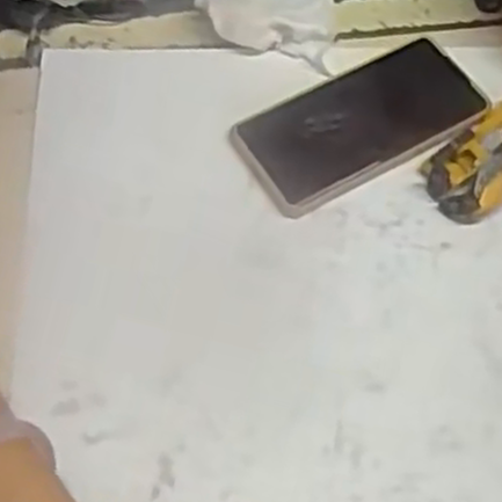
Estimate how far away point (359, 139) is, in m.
0.57
